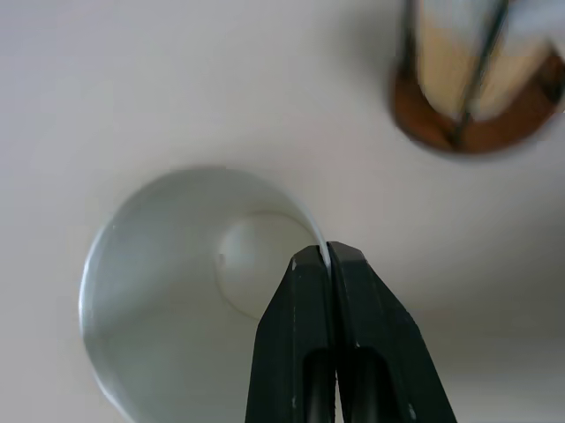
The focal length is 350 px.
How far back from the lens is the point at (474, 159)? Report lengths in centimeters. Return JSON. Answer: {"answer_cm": 21.4}
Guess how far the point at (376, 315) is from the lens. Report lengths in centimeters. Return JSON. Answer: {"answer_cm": 6.5}
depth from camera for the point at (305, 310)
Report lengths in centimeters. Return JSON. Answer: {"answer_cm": 6.7}
